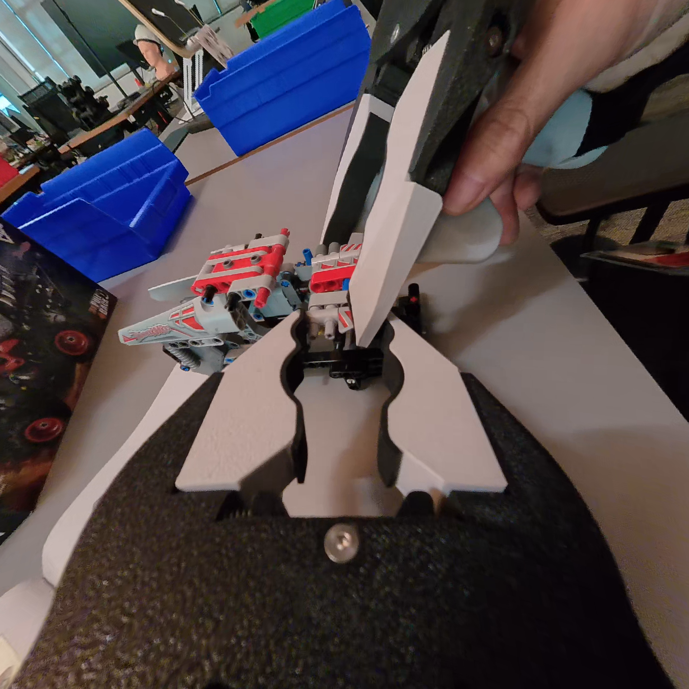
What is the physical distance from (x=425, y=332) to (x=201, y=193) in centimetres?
50.2

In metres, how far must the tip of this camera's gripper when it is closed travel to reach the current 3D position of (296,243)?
0.190

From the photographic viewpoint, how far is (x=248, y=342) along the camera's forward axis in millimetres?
181

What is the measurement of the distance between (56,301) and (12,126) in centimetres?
521.5

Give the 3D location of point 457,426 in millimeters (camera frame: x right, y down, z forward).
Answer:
(30, 22, 77)

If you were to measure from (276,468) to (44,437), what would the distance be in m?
0.314

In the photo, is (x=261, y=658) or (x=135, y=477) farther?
(x=135, y=477)

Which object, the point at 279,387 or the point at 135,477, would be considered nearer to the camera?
the point at 135,477

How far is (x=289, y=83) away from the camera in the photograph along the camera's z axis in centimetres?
46.0

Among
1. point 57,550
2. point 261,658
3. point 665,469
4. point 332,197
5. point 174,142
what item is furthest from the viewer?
point 174,142

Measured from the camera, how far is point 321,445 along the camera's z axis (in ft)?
0.580

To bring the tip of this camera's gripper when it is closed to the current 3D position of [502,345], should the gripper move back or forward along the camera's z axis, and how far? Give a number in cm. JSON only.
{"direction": "forward", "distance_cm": 1.9}

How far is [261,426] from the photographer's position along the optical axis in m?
0.076

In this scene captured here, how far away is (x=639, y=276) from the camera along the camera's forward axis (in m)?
0.231

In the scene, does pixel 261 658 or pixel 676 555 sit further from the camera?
pixel 676 555

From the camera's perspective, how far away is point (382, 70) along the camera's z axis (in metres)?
0.127

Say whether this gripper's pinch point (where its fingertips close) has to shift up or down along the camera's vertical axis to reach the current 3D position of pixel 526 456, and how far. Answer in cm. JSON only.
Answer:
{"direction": "down", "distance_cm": 4.1}

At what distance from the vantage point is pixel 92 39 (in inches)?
128.22

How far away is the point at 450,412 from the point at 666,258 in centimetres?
30.5

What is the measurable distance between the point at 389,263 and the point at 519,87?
0.222 ft

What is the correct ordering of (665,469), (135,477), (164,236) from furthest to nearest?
(164,236), (665,469), (135,477)

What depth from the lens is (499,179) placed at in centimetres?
10.2

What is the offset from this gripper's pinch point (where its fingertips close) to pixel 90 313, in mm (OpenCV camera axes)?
(-300, -22, 189)

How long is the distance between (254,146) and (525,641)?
0.663 meters

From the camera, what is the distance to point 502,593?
0.145 feet

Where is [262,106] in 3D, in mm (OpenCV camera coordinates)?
(-137, -396, 481)

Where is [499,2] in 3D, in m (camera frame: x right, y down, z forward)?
(0.038, -0.084, 0.071)
